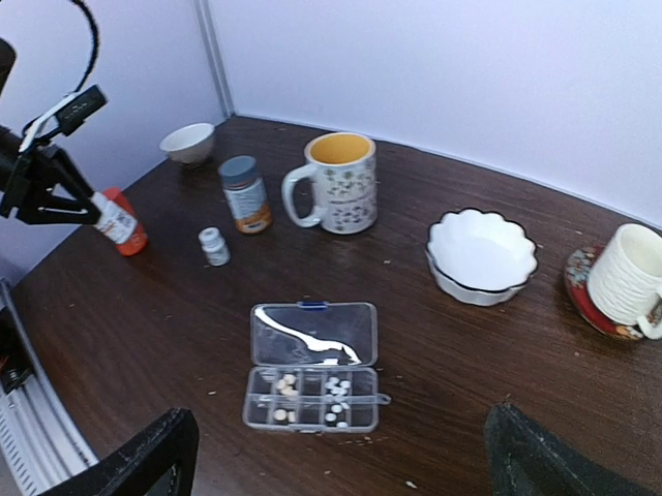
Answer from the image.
**Which side should I shove the small bowl at (481, 260) from, right or left, so it slides out of the frame across the closer side edge?**
left

**If the gripper moved right, as seen from its wrist camera, would that carry it toward the cap at (240, 169)?**
no

